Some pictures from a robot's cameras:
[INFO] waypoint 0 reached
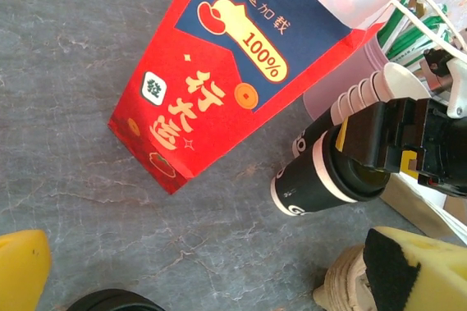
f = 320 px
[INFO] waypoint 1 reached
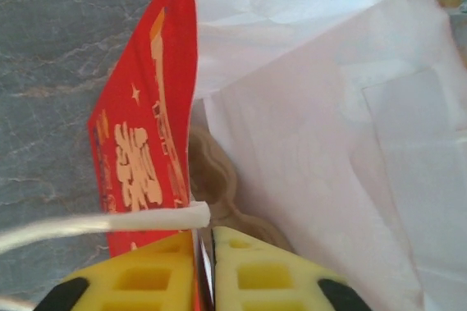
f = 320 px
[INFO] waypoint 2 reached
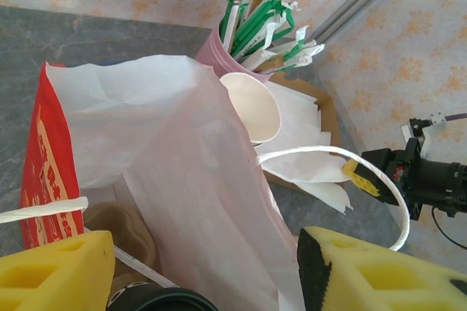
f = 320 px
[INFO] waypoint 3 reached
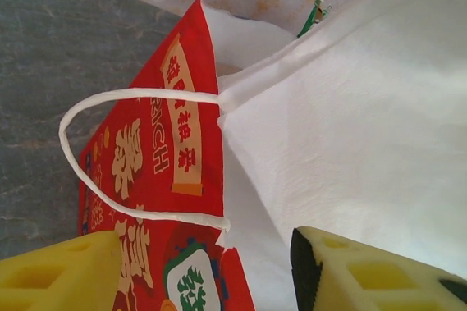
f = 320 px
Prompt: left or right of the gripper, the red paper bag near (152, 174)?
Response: Left

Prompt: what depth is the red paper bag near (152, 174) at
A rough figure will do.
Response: 22 centimetres

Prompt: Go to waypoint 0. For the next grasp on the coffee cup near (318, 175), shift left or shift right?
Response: Right

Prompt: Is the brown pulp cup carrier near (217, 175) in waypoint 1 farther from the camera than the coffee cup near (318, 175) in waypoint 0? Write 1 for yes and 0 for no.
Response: 0

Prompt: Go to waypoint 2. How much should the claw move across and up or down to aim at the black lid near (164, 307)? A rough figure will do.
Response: 2 centimetres to the left; 12 centimetres down

